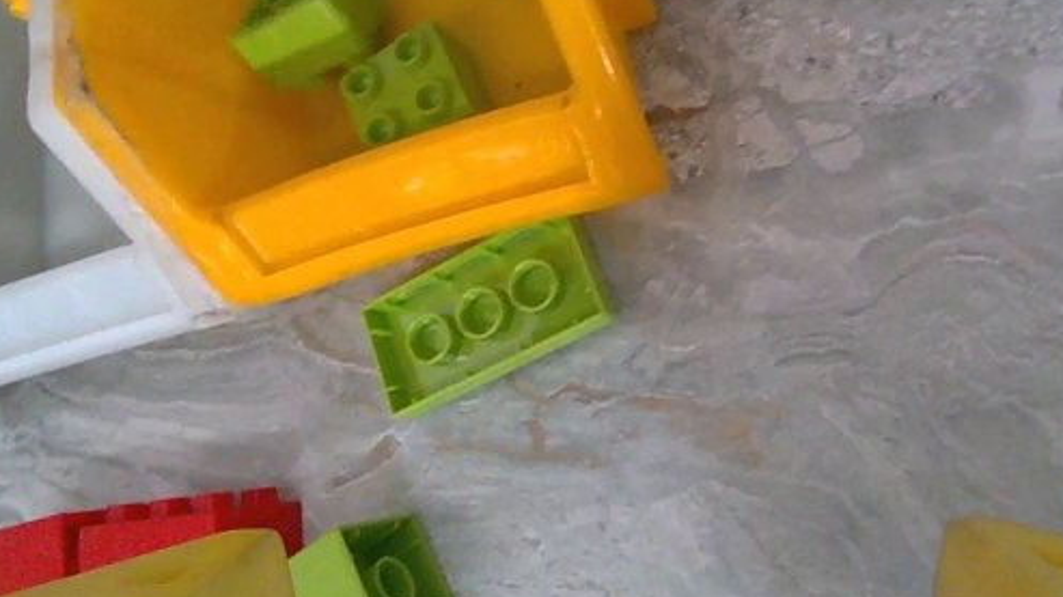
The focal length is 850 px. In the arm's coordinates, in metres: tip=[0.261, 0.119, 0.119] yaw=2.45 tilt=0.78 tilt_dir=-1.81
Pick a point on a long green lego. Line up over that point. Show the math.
Long green lego: at (488, 313)
Where the gripper would land: (798, 506)
Gap right in the image ≈ -0.074 m
Gap up in the image ≈ 0.048 m
Image right, in the arm's axes = (cos(yaw), sin(yaw)) = (cos(2.45), sin(2.45)) = (-0.770, 0.638)
Image up, in the arm's axes = (-sin(yaw), cos(yaw)) = (-0.638, -0.770)
Move = gap right · image right + gap up · image up = -0.074 · (-0.770, 0.638) + 0.048 · (-0.638, -0.770) = (0.026, -0.084) m
Goal = tip + move = (0.261, 0.119) + (0.026, -0.084) = (0.287, 0.035) m
Distance to move = √(0.026² + (-0.084)²) = 0.088 m
Lined up before moving (within 0.02 m)? 0.088 ≥ 0.02, so no
